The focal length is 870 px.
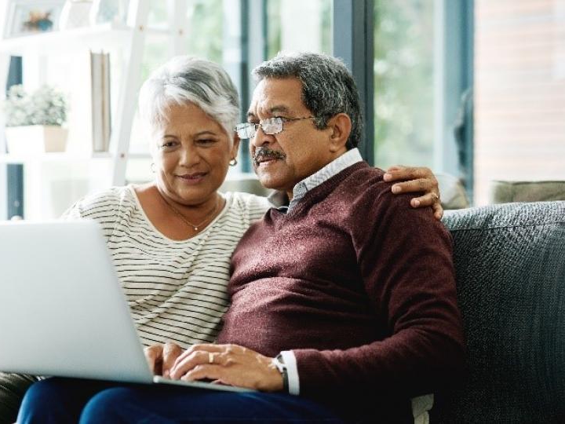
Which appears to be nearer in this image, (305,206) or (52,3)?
(305,206)

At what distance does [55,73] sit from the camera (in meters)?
3.57

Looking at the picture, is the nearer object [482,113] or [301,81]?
[301,81]

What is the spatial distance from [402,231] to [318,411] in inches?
13.9

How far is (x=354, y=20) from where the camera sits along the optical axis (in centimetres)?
242

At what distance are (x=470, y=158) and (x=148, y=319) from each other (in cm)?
335

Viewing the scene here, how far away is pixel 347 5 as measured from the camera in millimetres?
2418

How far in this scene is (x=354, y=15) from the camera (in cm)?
241

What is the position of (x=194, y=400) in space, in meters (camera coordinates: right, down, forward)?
(-0.13, 0.29, 1.33)

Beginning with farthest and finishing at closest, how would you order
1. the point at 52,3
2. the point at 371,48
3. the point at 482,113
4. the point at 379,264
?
the point at 482,113 > the point at 52,3 > the point at 371,48 > the point at 379,264

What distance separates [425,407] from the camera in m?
1.61

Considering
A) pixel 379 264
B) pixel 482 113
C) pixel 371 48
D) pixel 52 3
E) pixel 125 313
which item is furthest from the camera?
pixel 482 113

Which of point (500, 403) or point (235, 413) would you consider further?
point (500, 403)

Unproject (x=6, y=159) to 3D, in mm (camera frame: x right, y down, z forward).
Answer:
(-934, -177, 2945)

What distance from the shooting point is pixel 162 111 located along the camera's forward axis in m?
1.97

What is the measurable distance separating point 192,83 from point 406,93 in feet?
11.2

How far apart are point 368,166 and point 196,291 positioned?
46cm

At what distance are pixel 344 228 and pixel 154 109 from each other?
614mm

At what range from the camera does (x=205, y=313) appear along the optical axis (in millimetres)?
1891

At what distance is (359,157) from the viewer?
1.78 meters

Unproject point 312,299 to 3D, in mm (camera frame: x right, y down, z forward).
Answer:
(56, 162, 1610)

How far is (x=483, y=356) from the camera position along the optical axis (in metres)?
1.61

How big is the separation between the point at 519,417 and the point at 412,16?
3.93 metres
